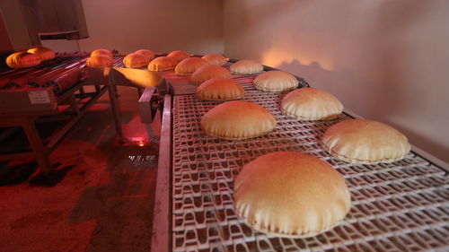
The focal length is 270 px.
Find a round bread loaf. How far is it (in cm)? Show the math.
Location: (290, 195)
Edge pixels: (233, 189), (350, 201)
Apparent span = sqrt((350 - 233)^2 + (201 - 189)^2) = 118 px
Actual span ≈ 18.0 cm
Distance from the camera = focal length * actual span / apparent span = 270 * 18.0 / 118 = 41.2 cm
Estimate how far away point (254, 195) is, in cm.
42.3
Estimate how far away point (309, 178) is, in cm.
43.3
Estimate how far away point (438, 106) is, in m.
0.596
